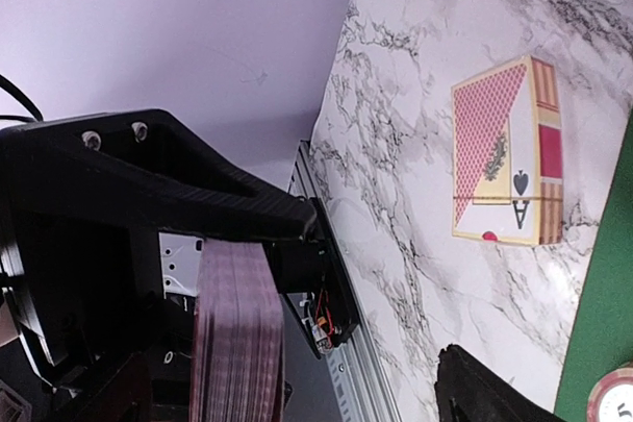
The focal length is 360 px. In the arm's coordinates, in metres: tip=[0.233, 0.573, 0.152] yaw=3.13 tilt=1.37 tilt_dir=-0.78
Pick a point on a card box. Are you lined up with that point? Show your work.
Card box: at (508, 153)
Spot straight below the gripper: (567, 320)
Error right in the picture ≈ -0.006 m
Error up in the picture ≈ 0.084 m
Picture right, in the arm's axes = (cos(yaw), sin(yaw)) = (cos(3.13), sin(3.13)) = (-1.000, 0.012)
Picture up, in the arm's axes = (-sin(yaw), cos(yaw)) = (-0.012, -1.000)
Move = error right × picture right + error up × picture up = -0.006 × (-1.000, 0.012) + 0.084 × (-0.012, -1.000) = (0.005, -0.084) m
Goal = tip + move = (0.233, 0.573) + (0.005, -0.084) = (0.238, 0.489) m
Distance to move = √(0.005² + (-0.084)²) = 0.084 m
Lined up (within 0.02 m)? 0.084 ≥ 0.02, so no
